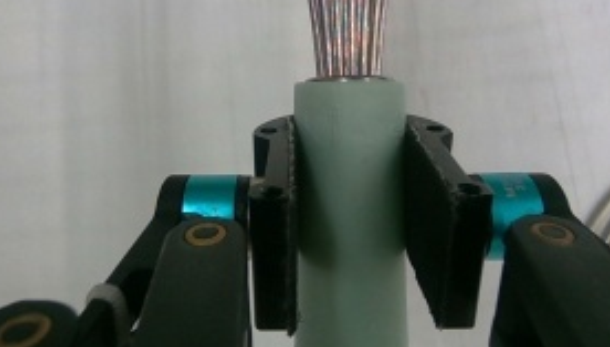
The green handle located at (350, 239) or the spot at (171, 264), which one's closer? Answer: the spot at (171, 264)
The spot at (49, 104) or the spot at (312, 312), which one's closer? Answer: the spot at (312, 312)
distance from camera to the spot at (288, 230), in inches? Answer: 2.8 in
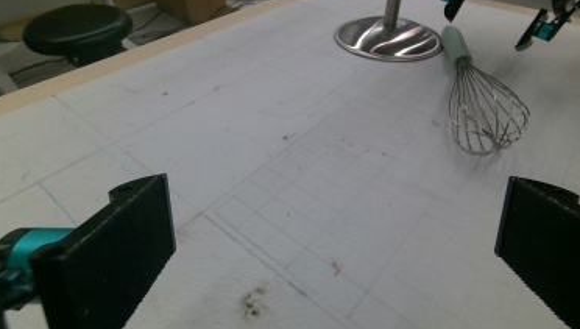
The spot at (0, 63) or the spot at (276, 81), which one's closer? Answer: the spot at (276, 81)
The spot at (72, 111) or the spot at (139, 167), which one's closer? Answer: the spot at (139, 167)
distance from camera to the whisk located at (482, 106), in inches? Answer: 13.5 in
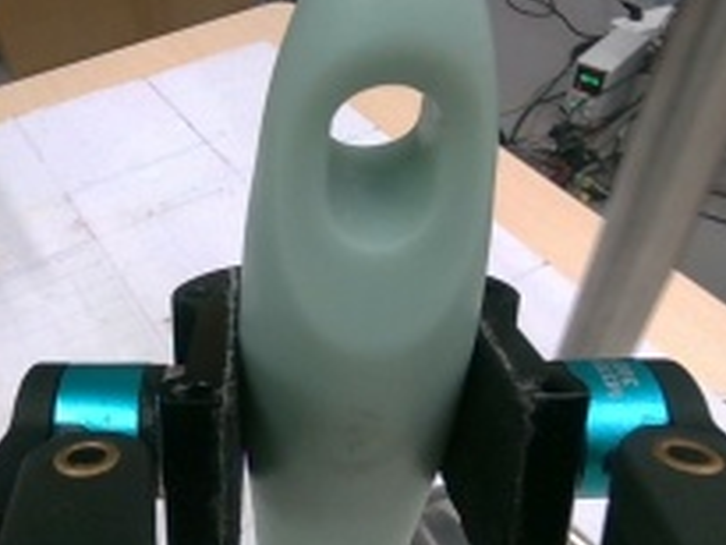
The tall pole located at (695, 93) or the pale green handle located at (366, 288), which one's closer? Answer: the pale green handle
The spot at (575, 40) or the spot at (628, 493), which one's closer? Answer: the spot at (628, 493)
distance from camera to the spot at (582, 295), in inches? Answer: 8.3 in
